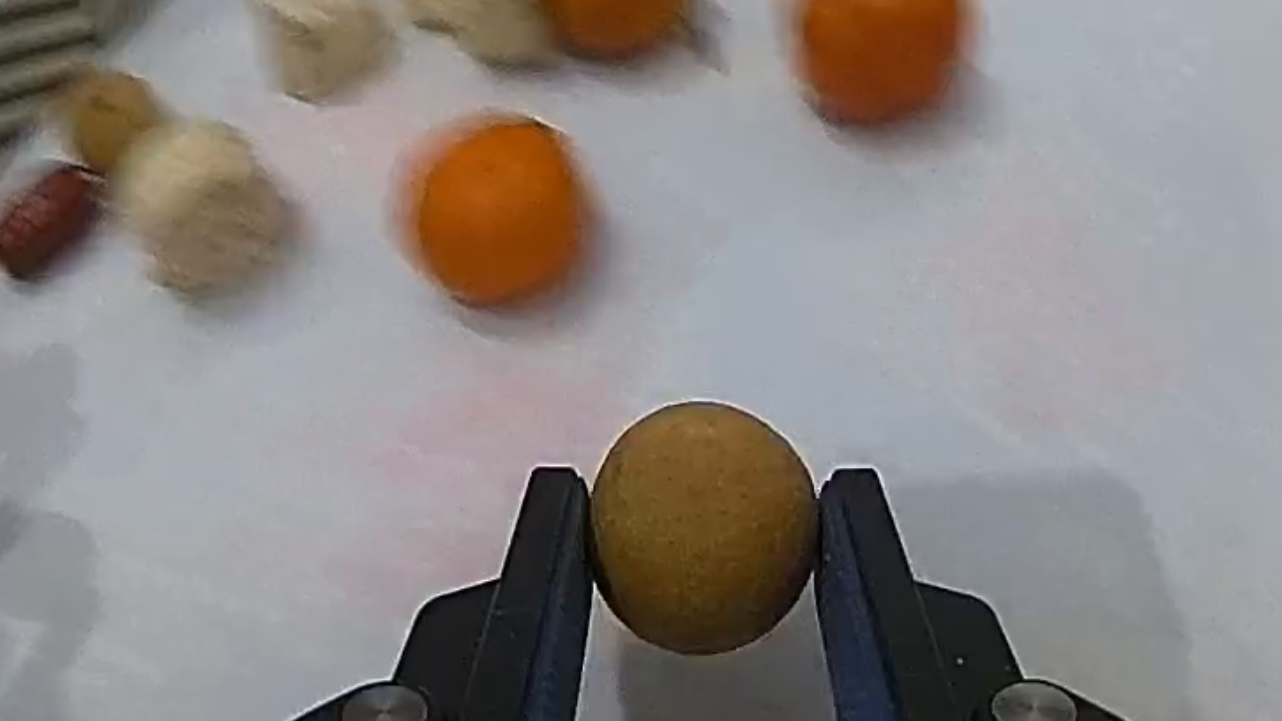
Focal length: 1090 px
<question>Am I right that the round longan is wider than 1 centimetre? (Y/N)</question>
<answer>Y.</answer>
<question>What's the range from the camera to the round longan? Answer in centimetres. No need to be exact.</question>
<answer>11 centimetres.</answer>
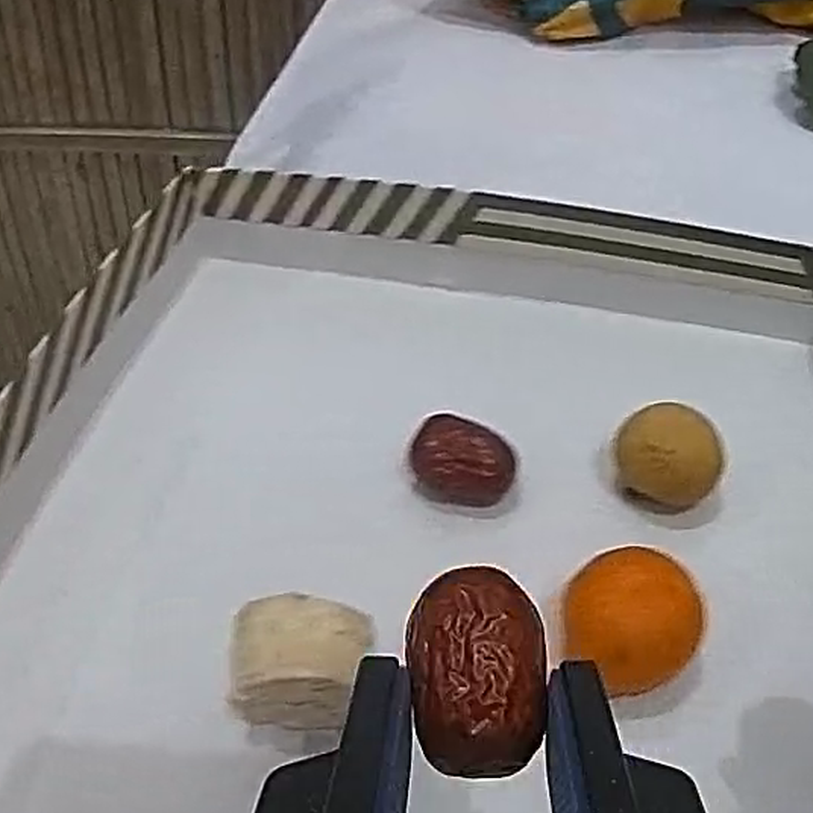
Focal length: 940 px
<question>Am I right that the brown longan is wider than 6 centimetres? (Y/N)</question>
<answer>N.</answer>
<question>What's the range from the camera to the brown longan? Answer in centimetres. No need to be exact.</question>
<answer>23 centimetres.</answer>
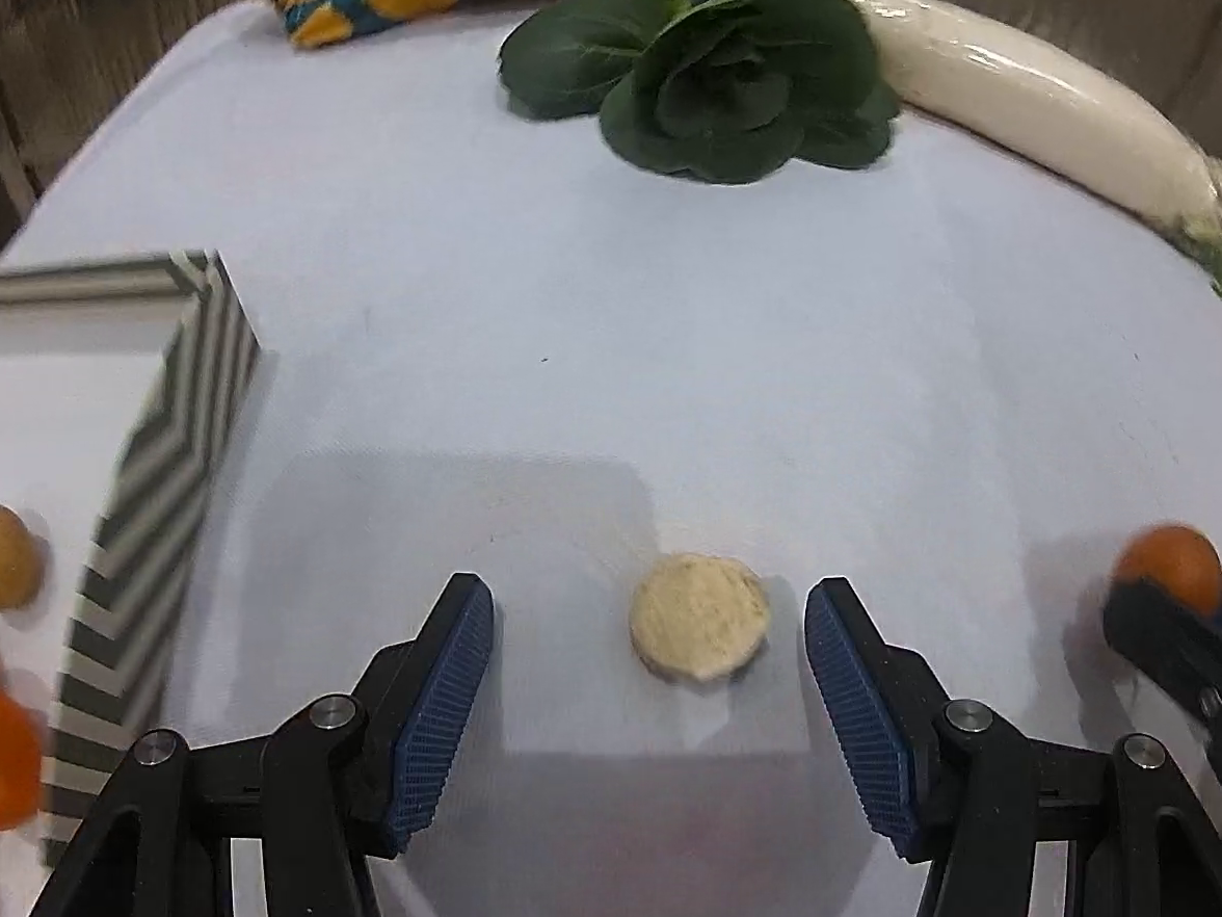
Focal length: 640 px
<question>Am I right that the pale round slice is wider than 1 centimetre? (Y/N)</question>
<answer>Y.</answer>
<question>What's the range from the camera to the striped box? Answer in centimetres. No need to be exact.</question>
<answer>11 centimetres.</answer>
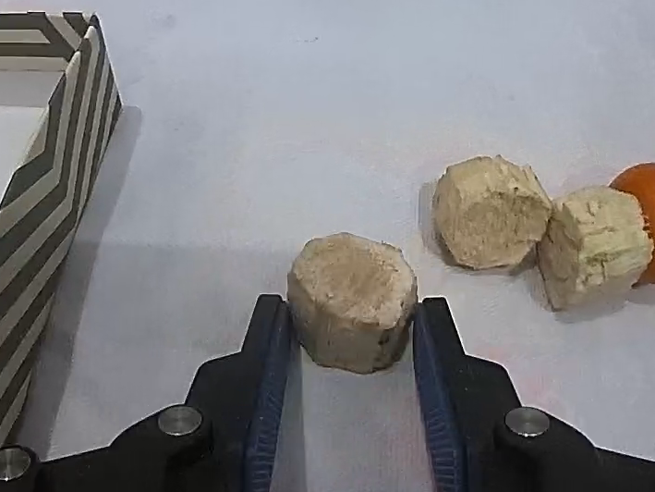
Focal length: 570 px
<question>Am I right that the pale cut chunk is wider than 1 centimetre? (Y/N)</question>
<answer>Y.</answer>
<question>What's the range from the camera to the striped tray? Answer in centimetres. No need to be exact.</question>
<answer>10 centimetres.</answer>
